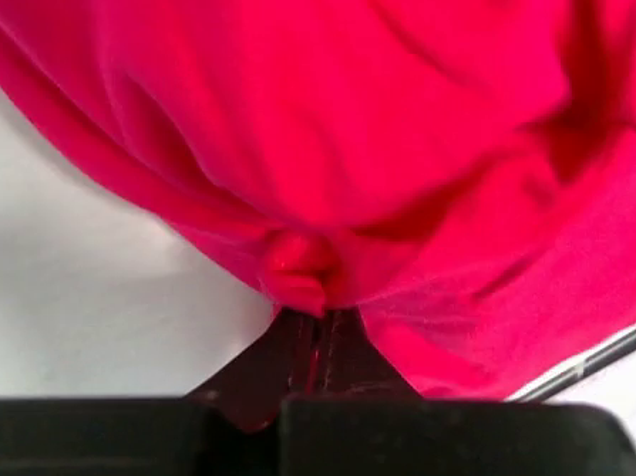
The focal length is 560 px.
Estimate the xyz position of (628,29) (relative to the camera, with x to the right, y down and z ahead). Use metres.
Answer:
(0.090, -0.061, 0.157)

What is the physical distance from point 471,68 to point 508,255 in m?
0.05

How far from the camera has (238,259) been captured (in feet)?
0.48

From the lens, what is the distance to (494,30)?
14.4 centimetres

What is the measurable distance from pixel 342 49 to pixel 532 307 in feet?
0.35

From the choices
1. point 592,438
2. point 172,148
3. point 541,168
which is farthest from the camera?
point 541,168

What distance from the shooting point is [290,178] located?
13.2 centimetres

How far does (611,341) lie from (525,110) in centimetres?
22.5

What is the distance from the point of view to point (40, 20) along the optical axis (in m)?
0.11

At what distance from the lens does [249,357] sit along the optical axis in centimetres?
9.7

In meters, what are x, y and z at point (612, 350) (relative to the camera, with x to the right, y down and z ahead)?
(0.177, 0.068, 0.325)

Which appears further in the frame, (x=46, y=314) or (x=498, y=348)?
(x=498, y=348)

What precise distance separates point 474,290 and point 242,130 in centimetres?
8.4

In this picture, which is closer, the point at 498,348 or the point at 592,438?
the point at 592,438

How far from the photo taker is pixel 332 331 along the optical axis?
111 millimetres

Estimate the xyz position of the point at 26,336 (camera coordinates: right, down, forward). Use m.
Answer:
(-0.073, 0.025, 0.143)

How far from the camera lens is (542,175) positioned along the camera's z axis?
0.525 ft

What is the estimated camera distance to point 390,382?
3.33 inches

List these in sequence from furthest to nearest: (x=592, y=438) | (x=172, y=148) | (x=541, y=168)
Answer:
(x=541, y=168) → (x=172, y=148) → (x=592, y=438)

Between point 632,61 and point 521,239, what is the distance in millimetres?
64

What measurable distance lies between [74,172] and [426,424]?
0.387ft

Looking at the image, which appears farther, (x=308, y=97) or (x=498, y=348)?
(x=498, y=348)

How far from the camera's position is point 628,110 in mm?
164
